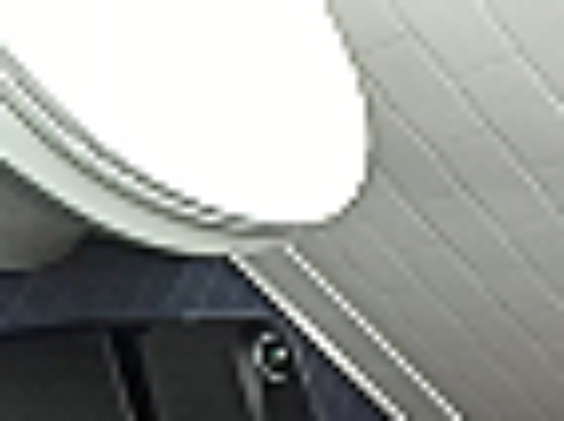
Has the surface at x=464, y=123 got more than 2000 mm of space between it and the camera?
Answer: no
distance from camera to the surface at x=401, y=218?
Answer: 1043 mm
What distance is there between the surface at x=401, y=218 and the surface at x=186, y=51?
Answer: 493 mm
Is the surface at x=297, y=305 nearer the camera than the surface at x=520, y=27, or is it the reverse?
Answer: the surface at x=520, y=27
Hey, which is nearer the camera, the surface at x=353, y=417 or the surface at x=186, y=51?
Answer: the surface at x=186, y=51
